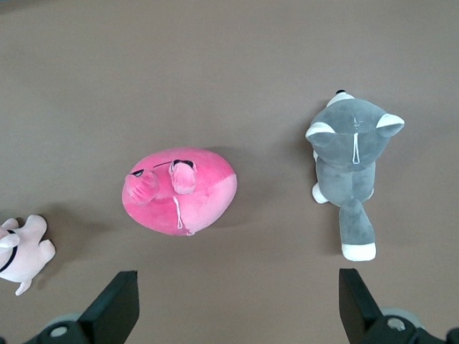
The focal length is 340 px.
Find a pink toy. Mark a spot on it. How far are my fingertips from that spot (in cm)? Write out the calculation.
Where the fingertips would meet: pixel (239, 275), depth ≈ 16.4 cm
Pink toy: pixel (177, 190), depth ≈ 47.3 cm
Ahead = object depth - fingertip depth = 47.3 - 16.4 = 30.9 cm
Right of the fingertips ≈ -10.5 cm
Down from the fingertips ≈ -0.6 cm
Straight-line distance = √(ahead² + right² + down²) = √(30.9² + (-10.5)² + (-0.6)²) = 32.6 cm
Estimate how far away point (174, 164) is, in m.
0.487
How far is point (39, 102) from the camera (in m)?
0.670
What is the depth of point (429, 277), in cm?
63.8
